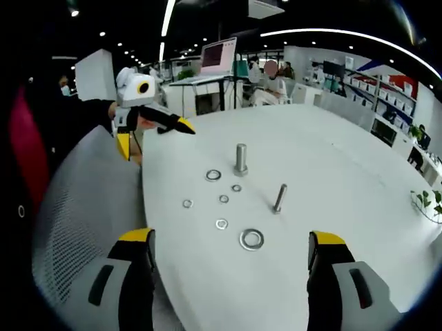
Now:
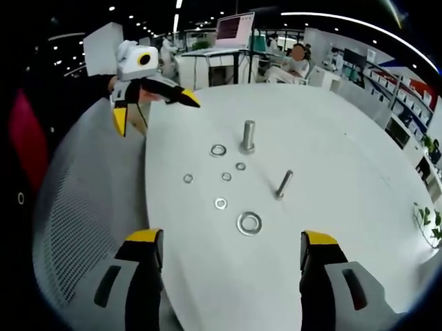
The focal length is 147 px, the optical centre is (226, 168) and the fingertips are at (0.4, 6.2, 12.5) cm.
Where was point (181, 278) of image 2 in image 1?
[182, 295]
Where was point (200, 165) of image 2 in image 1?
[198, 190]
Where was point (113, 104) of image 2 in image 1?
[116, 129]
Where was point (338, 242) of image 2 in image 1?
[345, 242]
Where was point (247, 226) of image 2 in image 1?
[249, 242]
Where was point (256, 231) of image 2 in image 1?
[259, 246]
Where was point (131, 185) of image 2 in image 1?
[130, 212]
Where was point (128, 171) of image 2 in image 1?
[125, 198]
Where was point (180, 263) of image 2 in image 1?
[182, 282]
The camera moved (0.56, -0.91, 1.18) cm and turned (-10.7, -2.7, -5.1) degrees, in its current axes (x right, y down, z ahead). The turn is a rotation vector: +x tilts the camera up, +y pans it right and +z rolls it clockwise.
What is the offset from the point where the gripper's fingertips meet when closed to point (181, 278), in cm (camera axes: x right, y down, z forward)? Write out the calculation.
Match in image 1: (182, 295)
Lens distortion: too large to triangulate
Depth: about 14.7 cm
Right of the camera: about -5.8 cm
Down from the camera: about 14.5 cm
Offset = (right, down, depth) - fingertips = (-5.8, 14.5, 14.7) - (0.4, 6.2, 12.5) = (-6.2, 8.3, 2.2) cm
Would closing now pinch that exact spot? no
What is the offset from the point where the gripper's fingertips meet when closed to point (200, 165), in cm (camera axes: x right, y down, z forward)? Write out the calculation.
Match in image 1: (198, 190)
Lens distortion: small
Without the rotation = (198, 190) rotated by (10.7, 2.7, 5.1) degrees = (205, 160)
Disparity in x = 205 - 200 = 5 px, too small to triangulate
Depth: about 27.5 cm
Right of the camera = (x - centre x) * depth / focal length = (200 - 226) * 27.5 / 147 = -4.9 cm
Down from the camera = (y - centre y) * depth / focal length = (165 - 168) * 27.5 / 147 = -0.6 cm
Offset = (right, down, depth) - fingertips = (-4.9, -0.6, 27.5) - (0.4, 6.2, 12.5) = (-5.3, -6.8, 15.0) cm
Would closing now pinch that exact spot? no
